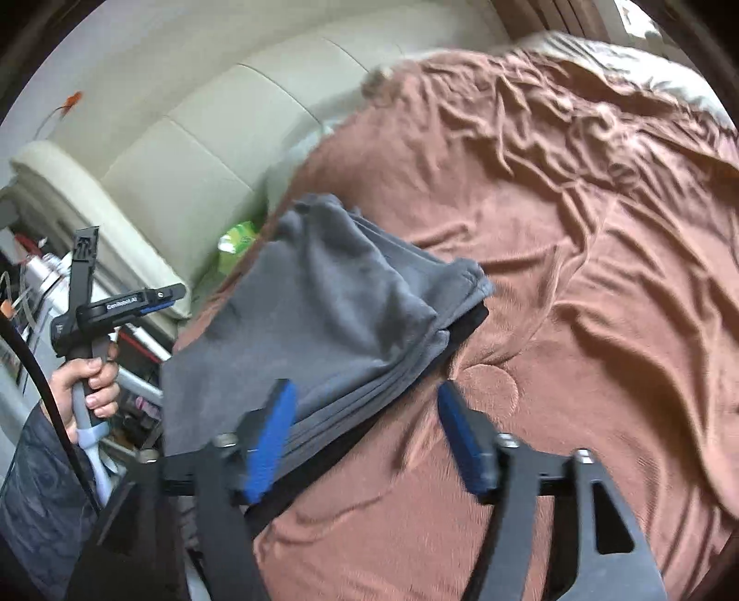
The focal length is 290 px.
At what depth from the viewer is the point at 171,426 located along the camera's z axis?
0.860 feet

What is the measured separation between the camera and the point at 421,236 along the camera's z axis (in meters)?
0.303

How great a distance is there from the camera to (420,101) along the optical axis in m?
0.352

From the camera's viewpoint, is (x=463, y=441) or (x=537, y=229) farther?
(x=537, y=229)

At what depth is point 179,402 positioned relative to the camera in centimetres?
28.3

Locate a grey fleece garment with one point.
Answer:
(333, 315)

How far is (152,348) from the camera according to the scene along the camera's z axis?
50.2 cm

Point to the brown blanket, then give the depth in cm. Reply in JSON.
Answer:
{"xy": [578, 278], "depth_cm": 18.7}

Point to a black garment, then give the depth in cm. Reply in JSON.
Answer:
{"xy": [467, 324], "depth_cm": 21.2}

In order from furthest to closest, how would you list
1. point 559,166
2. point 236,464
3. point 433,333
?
1. point 559,166
2. point 433,333
3. point 236,464

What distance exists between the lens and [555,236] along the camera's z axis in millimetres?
229

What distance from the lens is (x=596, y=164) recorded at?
252mm

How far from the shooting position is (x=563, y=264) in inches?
8.00

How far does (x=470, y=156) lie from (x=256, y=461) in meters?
0.387

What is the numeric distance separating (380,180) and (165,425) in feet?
1.288

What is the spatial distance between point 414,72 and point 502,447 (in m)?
0.546

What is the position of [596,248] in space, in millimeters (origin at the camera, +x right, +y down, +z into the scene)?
(198, -54, 196)

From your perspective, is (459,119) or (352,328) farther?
(459,119)

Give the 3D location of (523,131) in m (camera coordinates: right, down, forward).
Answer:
(0.228, -0.266, 0.335)

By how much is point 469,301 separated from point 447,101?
0.342 m
